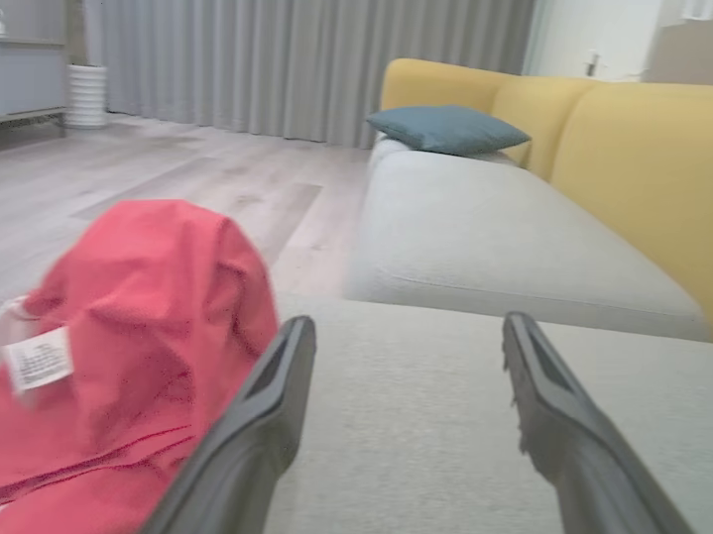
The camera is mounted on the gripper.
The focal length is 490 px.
Of pixel <611, 127> and pixel <225, 344>, the one sitting further away is pixel <611, 127>.
The z-distance from the camera to pixel <288, 168> is 2818 millimeters.
The z-distance from the camera to pixel <542, 287> is 685 millimeters.
Pixel <196, 506> has a depth from the camera of 63 millimeters.
The estimated distance from pixel <196, 506> to pixel <189, 527> is 3 millimeters.
Of pixel <708, 428> and pixel <189, 527>, the camera is farther from pixel <708, 428>.
